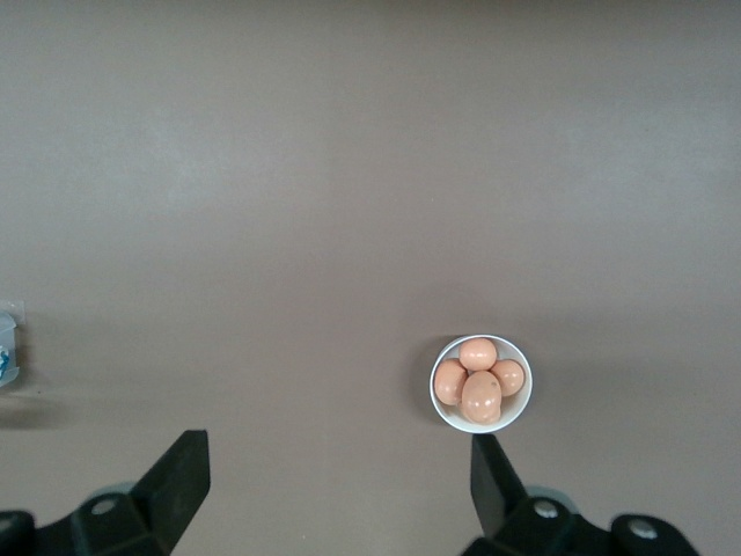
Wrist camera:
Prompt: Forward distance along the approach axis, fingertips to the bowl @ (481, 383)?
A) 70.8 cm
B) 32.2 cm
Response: B

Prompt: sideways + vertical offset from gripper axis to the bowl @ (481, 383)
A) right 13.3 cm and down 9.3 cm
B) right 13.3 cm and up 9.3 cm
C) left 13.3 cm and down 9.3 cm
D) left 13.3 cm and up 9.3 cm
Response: A

